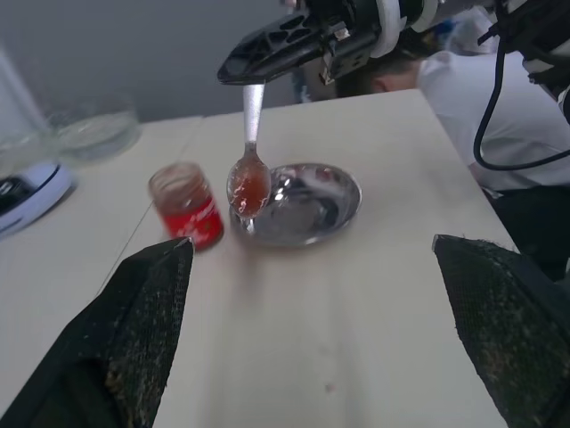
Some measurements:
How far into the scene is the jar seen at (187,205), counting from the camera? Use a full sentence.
The jar seen at (187,205) has a depth from the camera of 0.33 metres.
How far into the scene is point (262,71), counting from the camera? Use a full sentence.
Point (262,71) has a depth from the camera of 0.21 metres.
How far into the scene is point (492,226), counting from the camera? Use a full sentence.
Point (492,226) has a depth from the camera of 0.32 metres.
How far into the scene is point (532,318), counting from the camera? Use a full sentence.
Point (532,318) has a depth from the camera of 0.06 metres.
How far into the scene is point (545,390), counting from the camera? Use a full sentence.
Point (545,390) has a depth from the camera of 0.06 metres.
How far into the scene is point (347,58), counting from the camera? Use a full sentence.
Point (347,58) has a depth from the camera of 0.22 metres.
